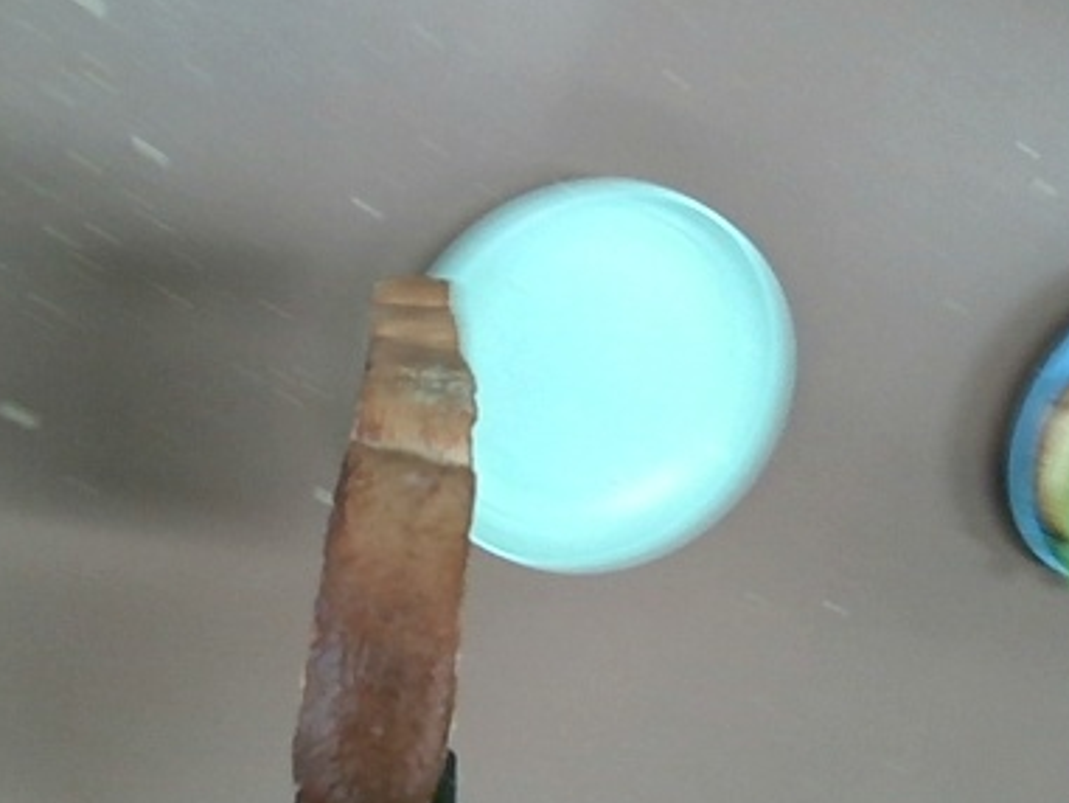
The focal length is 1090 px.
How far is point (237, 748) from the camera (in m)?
0.583
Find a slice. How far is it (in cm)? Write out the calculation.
Position in the image: (377, 694)
Endpoints: (326, 557), (461, 578)
Apparent span = √((461 − 326)² + (578 − 557)²) = 137 px
Actual span ≈ 1.7 cm
Distance from the camera = focal length × actual span / apparent span = 1090 × 1.7 / 137 = 13.5 cm
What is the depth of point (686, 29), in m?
0.503
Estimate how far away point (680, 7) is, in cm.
49.8
